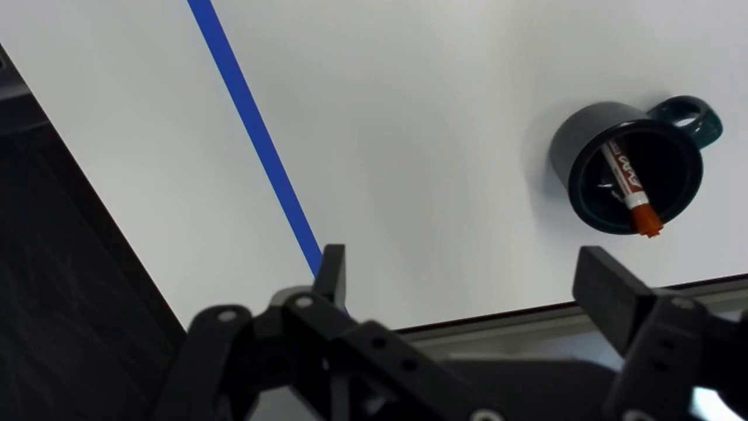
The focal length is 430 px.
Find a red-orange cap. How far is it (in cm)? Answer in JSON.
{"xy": [647, 224], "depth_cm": 35.2}
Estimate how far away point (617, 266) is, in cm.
13.7
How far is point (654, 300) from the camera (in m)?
0.121
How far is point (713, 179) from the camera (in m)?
0.420
